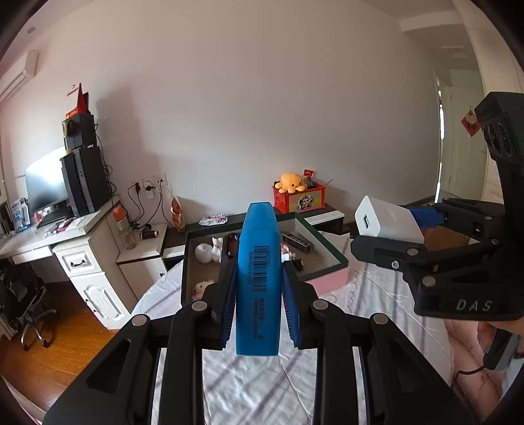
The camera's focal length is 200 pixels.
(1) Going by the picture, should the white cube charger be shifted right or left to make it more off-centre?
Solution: right
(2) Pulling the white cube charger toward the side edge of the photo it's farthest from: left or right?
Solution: left
